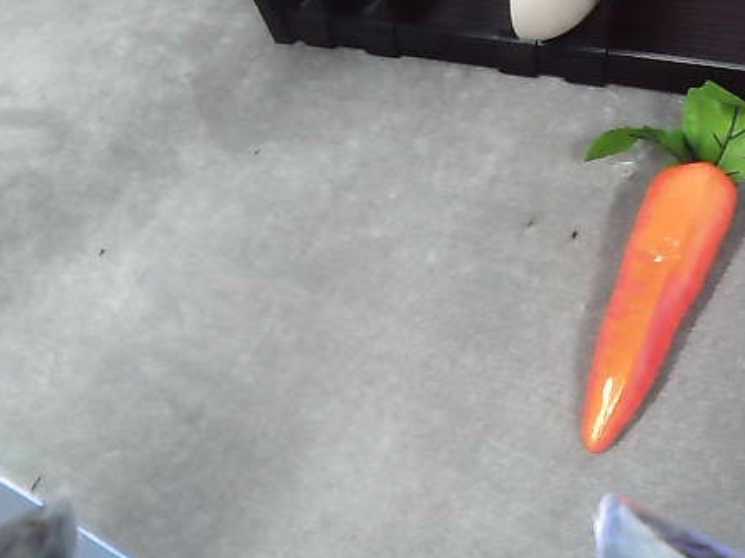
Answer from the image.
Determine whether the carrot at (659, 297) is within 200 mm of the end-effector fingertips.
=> No
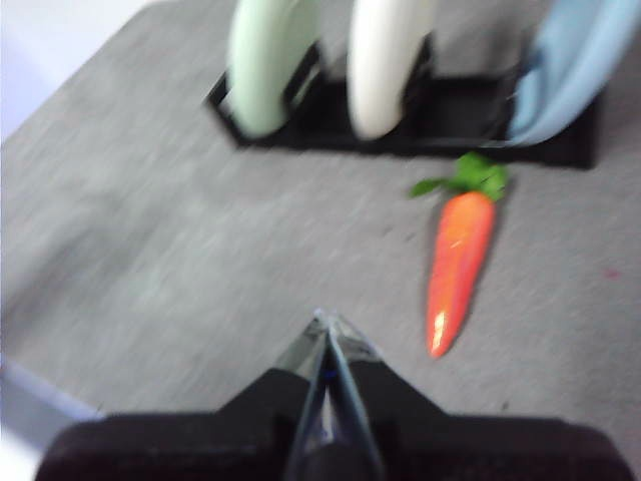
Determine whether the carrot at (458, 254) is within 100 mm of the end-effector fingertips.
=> No
